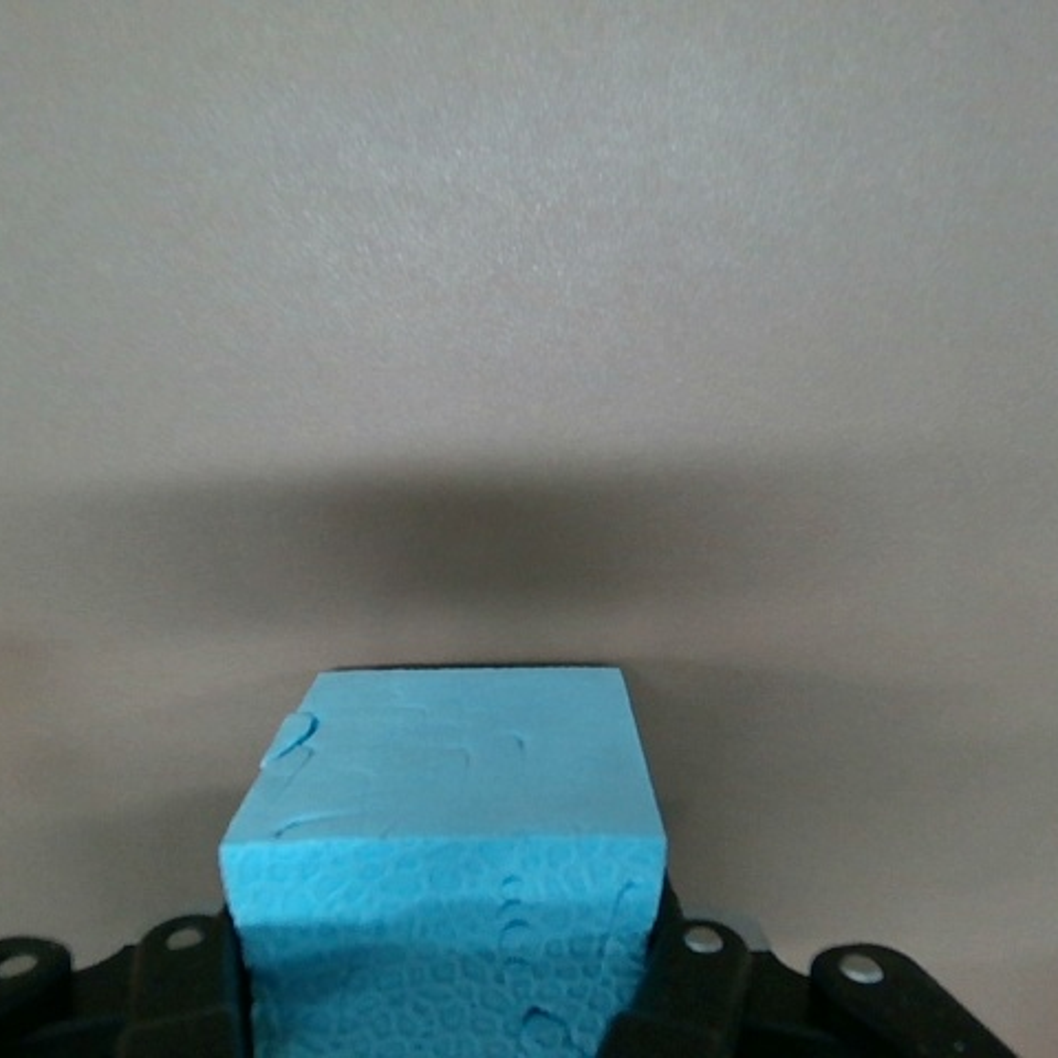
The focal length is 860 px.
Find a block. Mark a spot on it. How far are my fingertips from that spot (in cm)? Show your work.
Where the fingertips would meet: at (466, 861), depth ~ 16.4 cm
Block: at (441, 849), depth ~ 11.8 cm
Forward = object depth - fingertip depth = 11.8 - 16.4 = -4.6 cm
Right of the fingertips ~ -0.1 cm
Down from the fingertips ~ -1.9 cm
Total distance = sqrt(forward**2 + right**2 + down**2) = sqrt((-4.6)**2 + (-0.1)**2 + (-1.9)**2) = 5.0 cm
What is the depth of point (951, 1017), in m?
0.097
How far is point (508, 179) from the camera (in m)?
0.156
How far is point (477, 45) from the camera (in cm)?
15.1
